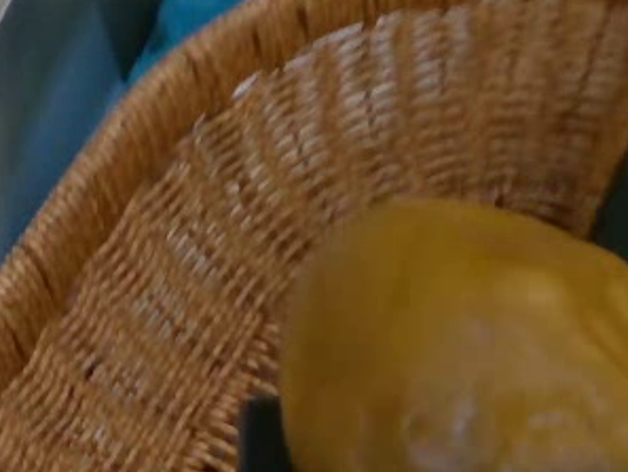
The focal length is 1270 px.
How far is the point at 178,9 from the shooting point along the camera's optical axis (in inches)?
29.77

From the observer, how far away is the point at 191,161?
38.4 cm

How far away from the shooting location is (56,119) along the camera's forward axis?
66.4 centimetres

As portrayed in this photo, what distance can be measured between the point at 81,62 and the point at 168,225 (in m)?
0.33

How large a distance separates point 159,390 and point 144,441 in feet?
0.05

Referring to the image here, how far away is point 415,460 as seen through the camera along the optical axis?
0.485ft

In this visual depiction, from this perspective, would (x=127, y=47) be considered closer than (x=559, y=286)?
No

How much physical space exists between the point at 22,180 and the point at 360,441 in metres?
0.50

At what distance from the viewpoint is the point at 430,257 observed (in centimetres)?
16.5

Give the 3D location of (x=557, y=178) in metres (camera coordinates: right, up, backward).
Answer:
(0.075, 0.018, -0.405)

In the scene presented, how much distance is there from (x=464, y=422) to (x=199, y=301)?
240 mm

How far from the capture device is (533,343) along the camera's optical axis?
6.12 inches

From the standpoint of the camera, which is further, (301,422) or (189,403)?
(189,403)

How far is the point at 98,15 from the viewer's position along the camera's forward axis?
70.5cm

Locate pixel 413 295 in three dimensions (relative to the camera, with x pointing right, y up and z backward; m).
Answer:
(0.012, -0.007, -0.160)

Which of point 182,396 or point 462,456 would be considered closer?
point 462,456

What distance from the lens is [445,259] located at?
16.4 centimetres

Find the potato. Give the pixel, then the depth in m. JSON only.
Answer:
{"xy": [476, 422], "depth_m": 0.149}

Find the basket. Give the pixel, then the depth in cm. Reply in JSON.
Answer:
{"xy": [56, 373], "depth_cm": 35.9}
